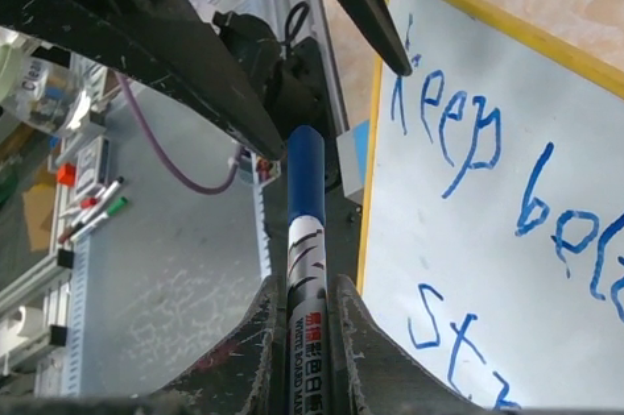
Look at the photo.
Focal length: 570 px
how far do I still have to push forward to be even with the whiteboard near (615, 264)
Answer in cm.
3.3
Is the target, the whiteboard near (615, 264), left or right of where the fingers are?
right
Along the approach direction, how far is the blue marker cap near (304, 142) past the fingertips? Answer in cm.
5.7
